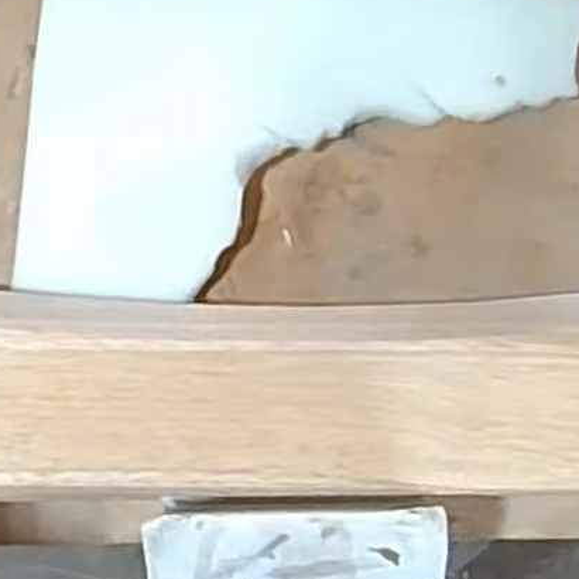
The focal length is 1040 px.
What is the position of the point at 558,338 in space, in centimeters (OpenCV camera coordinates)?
(11.4, 2.1, 44.1)

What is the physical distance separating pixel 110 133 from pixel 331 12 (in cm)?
11.2

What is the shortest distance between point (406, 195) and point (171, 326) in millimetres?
128

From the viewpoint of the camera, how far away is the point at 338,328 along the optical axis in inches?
17.19

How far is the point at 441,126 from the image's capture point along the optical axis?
18.85 inches

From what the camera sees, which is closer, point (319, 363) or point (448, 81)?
point (319, 363)

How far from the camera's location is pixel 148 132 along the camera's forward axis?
0.460 metres

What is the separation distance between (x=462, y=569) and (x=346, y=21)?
39.16 inches

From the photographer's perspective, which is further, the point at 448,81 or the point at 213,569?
the point at 448,81

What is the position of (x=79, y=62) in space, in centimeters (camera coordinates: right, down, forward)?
(-9.2, -10.0, 45.7)

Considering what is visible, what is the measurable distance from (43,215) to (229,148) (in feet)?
0.286

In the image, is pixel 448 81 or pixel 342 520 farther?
pixel 448 81

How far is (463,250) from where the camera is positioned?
487 millimetres

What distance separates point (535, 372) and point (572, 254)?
0.080 metres

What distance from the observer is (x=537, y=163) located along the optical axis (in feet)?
1.598

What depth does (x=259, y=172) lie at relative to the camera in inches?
18.42

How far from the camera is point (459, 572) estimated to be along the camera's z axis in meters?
1.312

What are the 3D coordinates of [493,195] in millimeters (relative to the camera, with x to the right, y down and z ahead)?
(96, -44, 488)

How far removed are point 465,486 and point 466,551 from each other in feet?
3.045

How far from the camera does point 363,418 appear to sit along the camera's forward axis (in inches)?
16.89

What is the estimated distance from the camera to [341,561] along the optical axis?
425 millimetres
